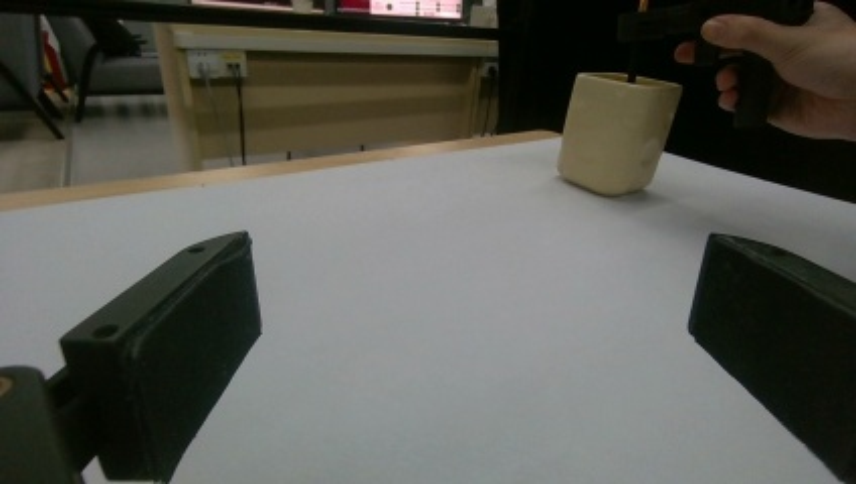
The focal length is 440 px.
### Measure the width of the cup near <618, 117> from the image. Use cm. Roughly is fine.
Approx. 10 centimetres

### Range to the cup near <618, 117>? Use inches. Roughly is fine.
Approx. 16 inches

